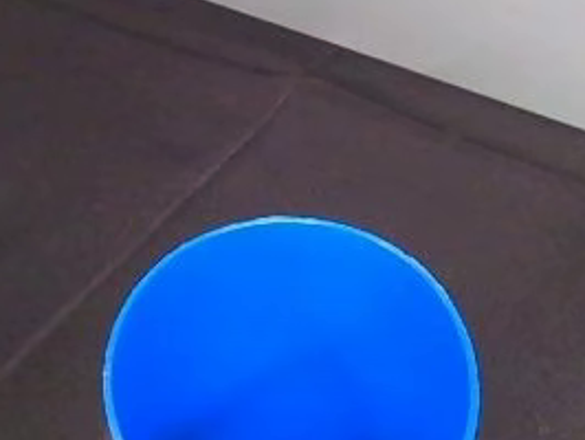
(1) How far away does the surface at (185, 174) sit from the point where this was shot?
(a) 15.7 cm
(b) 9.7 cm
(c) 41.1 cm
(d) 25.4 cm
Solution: (c) 41.1 cm
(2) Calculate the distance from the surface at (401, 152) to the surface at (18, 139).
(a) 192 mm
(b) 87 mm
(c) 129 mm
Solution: (a) 192 mm
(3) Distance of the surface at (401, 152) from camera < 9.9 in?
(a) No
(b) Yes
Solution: (a) No
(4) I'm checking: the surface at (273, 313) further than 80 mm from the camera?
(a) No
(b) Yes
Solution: (b) Yes
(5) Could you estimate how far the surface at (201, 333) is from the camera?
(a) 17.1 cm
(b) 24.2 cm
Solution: (a) 17.1 cm
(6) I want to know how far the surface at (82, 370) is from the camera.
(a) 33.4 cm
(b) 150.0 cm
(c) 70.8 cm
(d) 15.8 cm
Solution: (a) 33.4 cm
